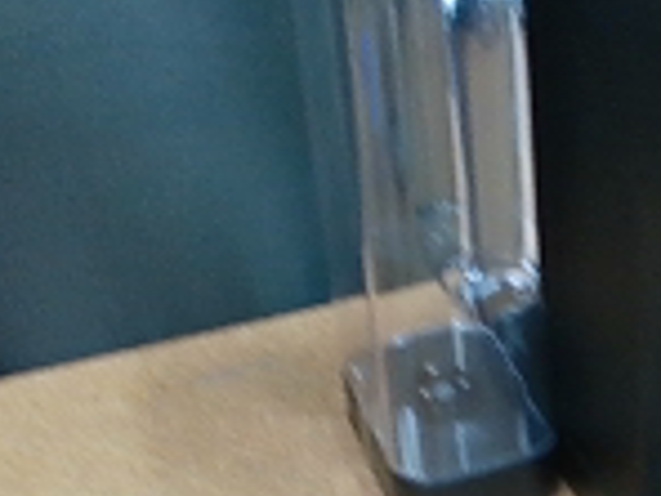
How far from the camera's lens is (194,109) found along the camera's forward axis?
0.720 meters

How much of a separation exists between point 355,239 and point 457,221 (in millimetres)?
68

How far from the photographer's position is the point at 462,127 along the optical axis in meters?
0.480

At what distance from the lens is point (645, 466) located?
20.68 inches

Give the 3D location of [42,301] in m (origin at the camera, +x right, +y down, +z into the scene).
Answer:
(-0.151, 0.028, 0.755)

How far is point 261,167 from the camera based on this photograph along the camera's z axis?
744 mm

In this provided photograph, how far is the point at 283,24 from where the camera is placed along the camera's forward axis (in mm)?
709

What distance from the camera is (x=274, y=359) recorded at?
745 millimetres

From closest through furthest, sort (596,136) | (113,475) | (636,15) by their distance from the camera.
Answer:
(636,15)
(596,136)
(113,475)

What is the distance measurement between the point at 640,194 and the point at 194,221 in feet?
1.107

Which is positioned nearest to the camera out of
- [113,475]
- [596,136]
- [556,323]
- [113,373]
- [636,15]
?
[636,15]

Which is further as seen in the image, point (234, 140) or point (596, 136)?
point (234, 140)

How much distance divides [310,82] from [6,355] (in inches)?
11.13

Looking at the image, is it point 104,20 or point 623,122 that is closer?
point 623,122

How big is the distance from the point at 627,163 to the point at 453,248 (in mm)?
82

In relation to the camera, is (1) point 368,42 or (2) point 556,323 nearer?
(1) point 368,42

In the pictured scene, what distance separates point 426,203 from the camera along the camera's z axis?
0.523 meters

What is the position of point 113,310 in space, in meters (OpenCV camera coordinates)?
(-0.116, 0.034, 0.765)

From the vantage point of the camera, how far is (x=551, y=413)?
1.984 feet

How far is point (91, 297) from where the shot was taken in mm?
759

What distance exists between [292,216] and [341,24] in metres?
0.273

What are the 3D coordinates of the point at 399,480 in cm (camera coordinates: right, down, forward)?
(3.0, 10.0, 59.5)

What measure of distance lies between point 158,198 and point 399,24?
284mm
